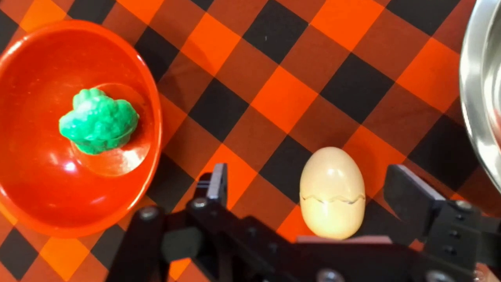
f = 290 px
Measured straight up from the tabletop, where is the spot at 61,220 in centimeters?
4.8

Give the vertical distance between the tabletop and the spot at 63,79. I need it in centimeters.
1.9

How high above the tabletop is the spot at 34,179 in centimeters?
3.1

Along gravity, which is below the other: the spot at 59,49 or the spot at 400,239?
spot at 400,239

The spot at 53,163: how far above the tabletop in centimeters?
1.6

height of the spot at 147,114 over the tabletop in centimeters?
0.0

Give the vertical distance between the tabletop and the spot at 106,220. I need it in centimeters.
5.6

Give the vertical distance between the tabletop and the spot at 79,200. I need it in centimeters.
2.3

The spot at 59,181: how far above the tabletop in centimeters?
1.9

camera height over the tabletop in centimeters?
24.2

